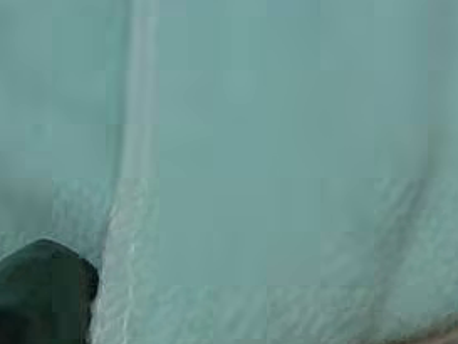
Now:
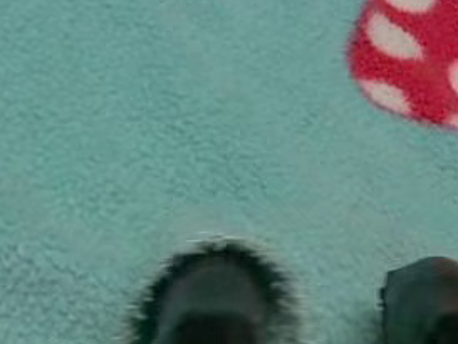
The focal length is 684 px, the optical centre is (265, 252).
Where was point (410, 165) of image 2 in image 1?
out of view
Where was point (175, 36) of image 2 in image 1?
out of view
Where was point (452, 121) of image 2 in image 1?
out of view
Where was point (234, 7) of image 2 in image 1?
out of view
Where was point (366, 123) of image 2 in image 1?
out of view
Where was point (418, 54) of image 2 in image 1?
out of view
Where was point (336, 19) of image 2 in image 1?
out of view
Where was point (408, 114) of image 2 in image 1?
out of view
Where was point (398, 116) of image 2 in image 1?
out of view
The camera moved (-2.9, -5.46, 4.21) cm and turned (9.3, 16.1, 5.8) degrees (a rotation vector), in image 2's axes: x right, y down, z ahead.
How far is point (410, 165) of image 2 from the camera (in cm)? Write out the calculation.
Same point in image 1: out of view, so can't triangulate
Depth by eye ≈ 14.6 cm
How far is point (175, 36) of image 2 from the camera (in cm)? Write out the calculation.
Same point in image 1: out of view, so can't triangulate
Depth by eye ≈ 14.9 cm
